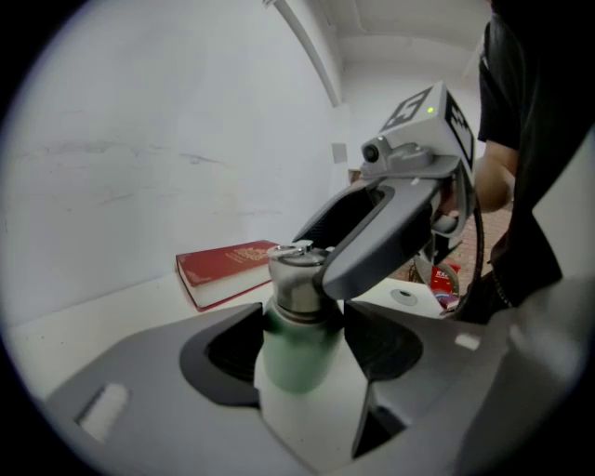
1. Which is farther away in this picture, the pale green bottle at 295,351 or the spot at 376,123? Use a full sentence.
As for the pale green bottle at 295,351 and the spot at 376,123, the farther away is the spot at 376,123.
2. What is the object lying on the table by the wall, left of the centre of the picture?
A red hardcover book.
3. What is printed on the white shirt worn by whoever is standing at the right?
The clothing visible there is black, not white.
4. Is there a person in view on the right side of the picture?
Yes, part of a person is visible on the right.
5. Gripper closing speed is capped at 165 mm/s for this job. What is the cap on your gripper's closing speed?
My gripper's closing speed is capped at 165 mm/s.
